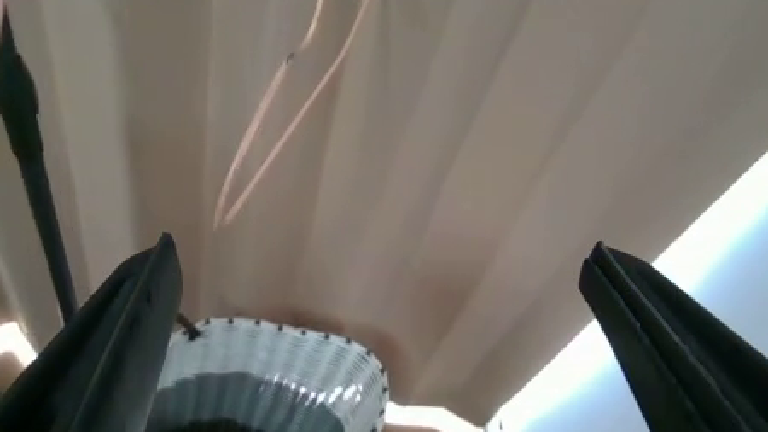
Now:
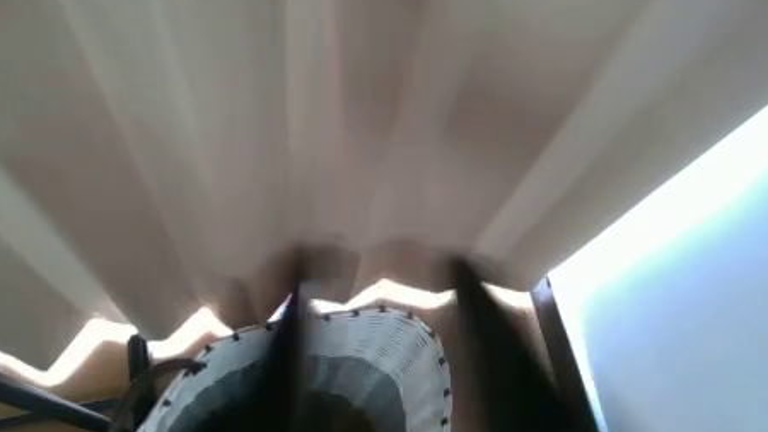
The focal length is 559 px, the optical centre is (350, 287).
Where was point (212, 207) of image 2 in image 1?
[249, 229]
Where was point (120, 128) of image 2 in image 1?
[215, 140]
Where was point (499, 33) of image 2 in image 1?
[473, 147]
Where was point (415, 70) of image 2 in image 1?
[415, 159]
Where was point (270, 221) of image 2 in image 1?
[286, 260]
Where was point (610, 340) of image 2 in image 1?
out of view
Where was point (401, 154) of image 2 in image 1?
[395, 229]
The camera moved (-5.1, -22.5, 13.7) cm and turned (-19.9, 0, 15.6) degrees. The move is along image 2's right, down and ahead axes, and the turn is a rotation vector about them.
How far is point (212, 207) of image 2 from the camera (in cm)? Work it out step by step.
In image 1: (249, 229)
Lens distortion: small
With the camera's turn undone = (249, 229) rotated by (19.9, 0, -15.6) degrees = (198, 53)
Disparity in y = 53 - 207 = -154 px
Pixels from centre = 53 - 287 = -234 px
Depth = (focal length * move down - pixels from centre * move ahead) / disparity = (559 * (-22.5) - (-234) * 13.7) / (-154) = (-12577.5 - (-3205.8)) / (-154) = -9371.7 / (-154) = 60.9 cm
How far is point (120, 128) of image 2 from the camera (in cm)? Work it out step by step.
In image 1: (215, 140)
Lens distortion: small
With the camera's turn undone = (215, 140) rotated by (19.9, 0, -15.6) degrees = (124, -43)
Disparity in y = -43 - 128 = -171 px
Pixels from centre = -43 - 287 = -330 px
Depth = (focal length * move down - pixels from centre * move ahead) / disparity = (559 * (-22.5) - (-330) * 13.7) / (-171) = (-12577.5 - (-4521)) / (-171) = -8056.5 / (-171) = 47.1 cm
